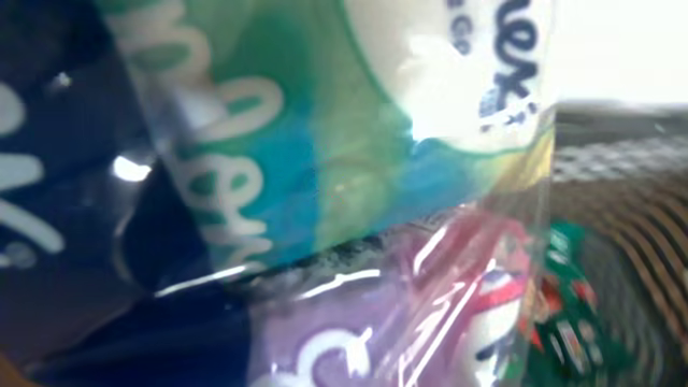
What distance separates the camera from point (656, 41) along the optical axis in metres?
0.37

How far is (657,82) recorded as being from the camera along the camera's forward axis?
1.359ft

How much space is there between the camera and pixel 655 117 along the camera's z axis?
34.5 cm

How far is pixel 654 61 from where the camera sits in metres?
0.39

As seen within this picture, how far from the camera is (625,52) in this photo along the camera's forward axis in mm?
370

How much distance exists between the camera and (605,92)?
1.331 ft

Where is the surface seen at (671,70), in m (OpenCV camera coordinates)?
(0.384, -0.146, 0.407)

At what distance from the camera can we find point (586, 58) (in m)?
0.36

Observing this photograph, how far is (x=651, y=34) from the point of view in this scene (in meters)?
0.36

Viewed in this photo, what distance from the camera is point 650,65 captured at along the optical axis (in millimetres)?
394
